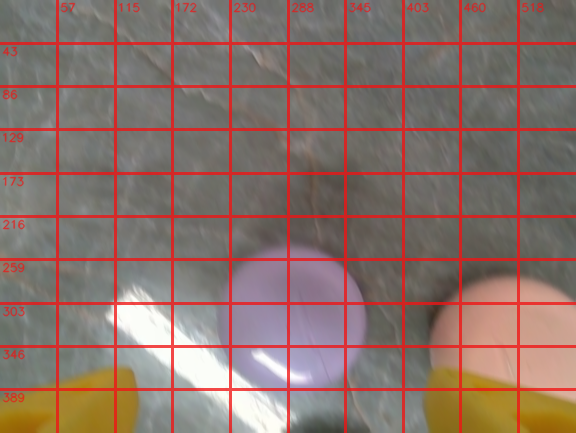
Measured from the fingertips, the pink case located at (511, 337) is 7.4cm away.
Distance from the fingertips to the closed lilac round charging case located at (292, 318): 3.1cm.
